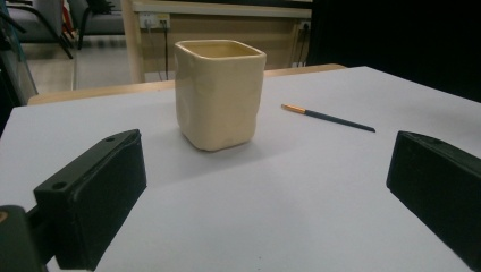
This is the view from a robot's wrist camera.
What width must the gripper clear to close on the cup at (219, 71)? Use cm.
9.7
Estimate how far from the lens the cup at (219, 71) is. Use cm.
23.6
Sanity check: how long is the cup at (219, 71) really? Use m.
0.136
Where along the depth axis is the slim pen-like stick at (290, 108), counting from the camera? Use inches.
16.4
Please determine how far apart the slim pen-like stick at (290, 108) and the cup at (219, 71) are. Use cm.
21.0
